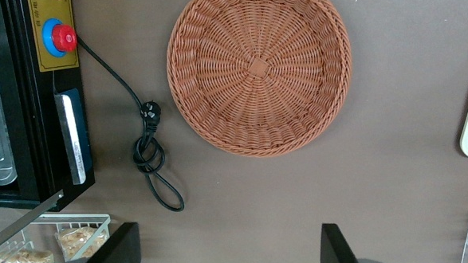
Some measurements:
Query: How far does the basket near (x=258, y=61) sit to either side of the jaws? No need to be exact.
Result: Right by 2 centimeters.
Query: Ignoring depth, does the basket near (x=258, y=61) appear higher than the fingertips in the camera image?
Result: Yes.
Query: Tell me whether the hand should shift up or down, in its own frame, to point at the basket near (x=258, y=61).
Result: Up.
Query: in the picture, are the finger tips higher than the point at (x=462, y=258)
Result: Yes.
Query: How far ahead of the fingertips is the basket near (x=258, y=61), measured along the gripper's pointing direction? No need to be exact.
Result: 38 centimeters.
